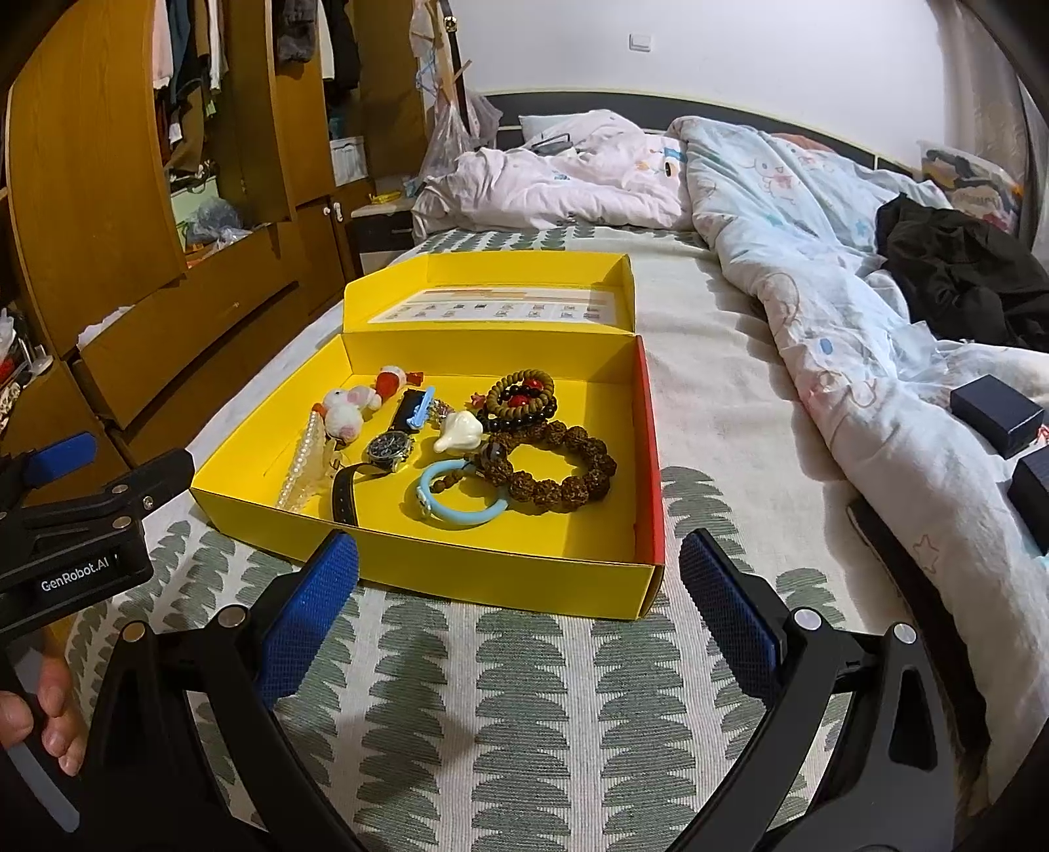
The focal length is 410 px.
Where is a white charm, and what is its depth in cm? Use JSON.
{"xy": [458, 432], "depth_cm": 29.5}
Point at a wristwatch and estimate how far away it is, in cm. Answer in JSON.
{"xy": [389, 451], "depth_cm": 31.4}
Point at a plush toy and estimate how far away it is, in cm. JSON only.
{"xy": [345, 407], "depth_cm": 33.2}
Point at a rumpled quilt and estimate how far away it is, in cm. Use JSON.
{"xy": [819, 276], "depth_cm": 39.6}
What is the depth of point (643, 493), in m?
0.240
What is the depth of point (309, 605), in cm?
7.8
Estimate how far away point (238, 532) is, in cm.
24.6
